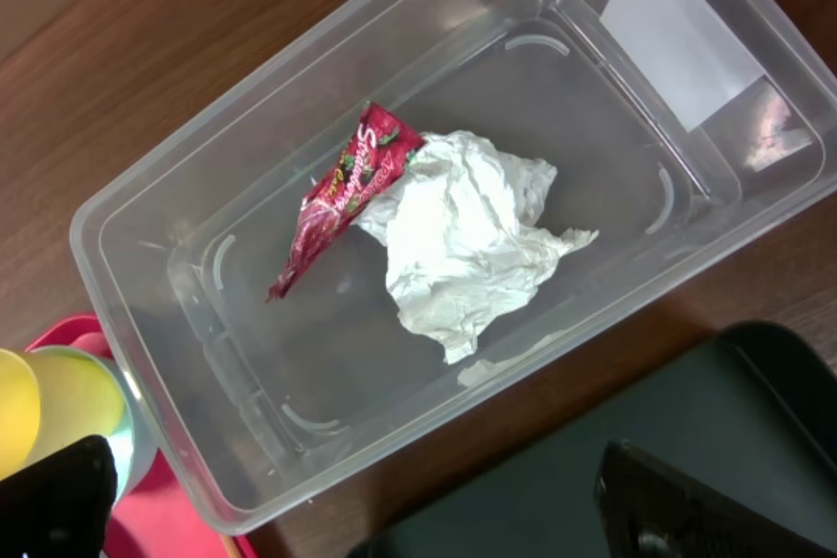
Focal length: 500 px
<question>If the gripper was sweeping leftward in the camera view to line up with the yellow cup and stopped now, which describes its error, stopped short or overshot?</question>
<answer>stopped short</answer>
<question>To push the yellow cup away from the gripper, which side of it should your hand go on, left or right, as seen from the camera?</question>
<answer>right</answer>
